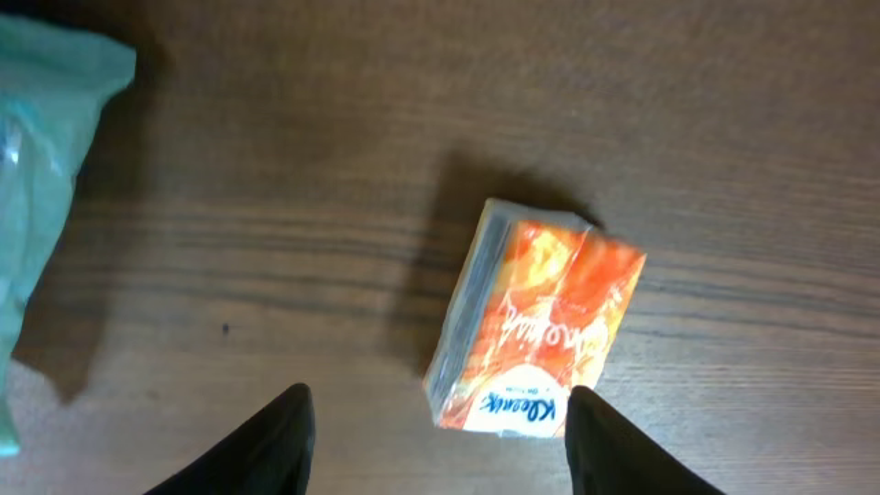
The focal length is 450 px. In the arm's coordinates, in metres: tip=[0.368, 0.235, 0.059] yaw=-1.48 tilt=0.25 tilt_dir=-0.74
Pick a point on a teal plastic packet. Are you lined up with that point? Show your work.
Teal plastic packet: at (65, 68)
Going straight down, the gripper lands at: (402, 299)
Gap right in the image ≈ -0.084 m
Gap up in the image ≈ 0.073 m
Image right, in the arm's axes = (cos(yaw), sin(yaw)) = (cos(-1.48), sin(-1.48)) = (0.091, -0.996)
Image up, in the arm's axes = (-sin(yaw), cos(yaw)) = (0.996, 0.091)
Move = gap right × image right + gap up × image up = -0.084 × (0.091, -0.996) + 0.073 × (0.996, 0.091) = (0.065, 0.090) m
Goal = tip + move = (0.368, 0.235) + (0.065, 0.090) = (0.433, 0.325) m
Length of the move = √(0.065² + 0.090²) = 0.111 m
Lined up (within 0.02 m)? 0.111 ≥ 0.02, so no
